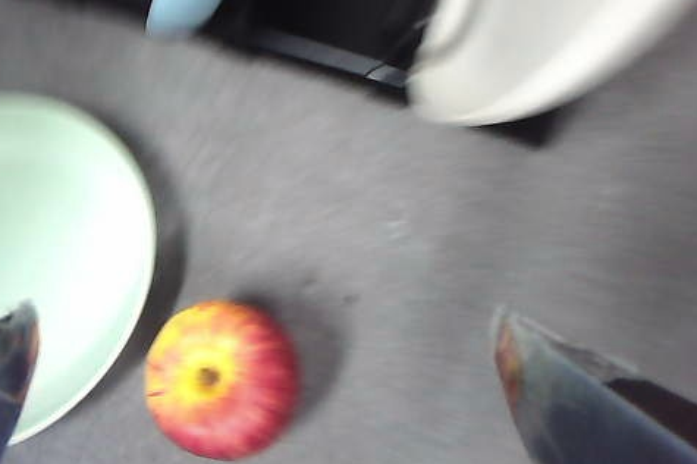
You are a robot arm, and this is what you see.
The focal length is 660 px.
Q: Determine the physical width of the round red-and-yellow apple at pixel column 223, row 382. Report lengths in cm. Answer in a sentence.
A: The true width of the round red-and-yellow apple at pixel column 223, row 382 is 6.7 centimetres.
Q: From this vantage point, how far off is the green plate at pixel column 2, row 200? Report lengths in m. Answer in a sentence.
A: Seen from the camera, the green plate at pixel column 2, row 200 lies at a depth of 0.389 metres.
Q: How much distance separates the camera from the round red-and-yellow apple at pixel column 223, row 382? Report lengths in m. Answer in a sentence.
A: Along the camera's viewing axis, the round red-and-yellow apple at pixel column 223, row 382 is 0.284 metres out.
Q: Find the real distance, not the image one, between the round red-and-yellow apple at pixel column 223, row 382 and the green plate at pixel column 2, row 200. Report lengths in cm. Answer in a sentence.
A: A string stretched from the round red-and-yellow apple at pixel column 223, row 382 to the green plate at pixel column 2, row 200 would measure 19.0 centimetres.
